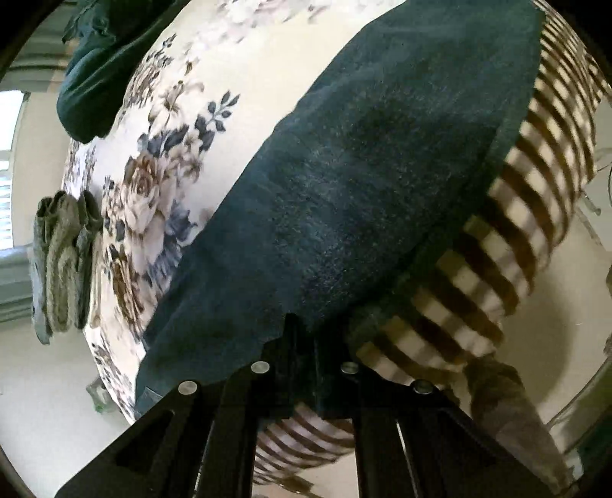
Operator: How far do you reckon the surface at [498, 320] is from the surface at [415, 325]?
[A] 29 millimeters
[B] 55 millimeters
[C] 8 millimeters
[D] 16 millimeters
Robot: B
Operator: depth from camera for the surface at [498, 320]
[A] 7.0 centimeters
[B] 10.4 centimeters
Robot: B
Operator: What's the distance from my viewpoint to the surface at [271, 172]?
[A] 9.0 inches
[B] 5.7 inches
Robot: B
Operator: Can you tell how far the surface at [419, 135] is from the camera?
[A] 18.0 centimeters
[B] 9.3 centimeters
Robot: B
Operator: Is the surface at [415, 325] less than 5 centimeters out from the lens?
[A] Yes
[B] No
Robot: B
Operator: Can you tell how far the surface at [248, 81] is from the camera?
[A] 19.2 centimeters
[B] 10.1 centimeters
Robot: A
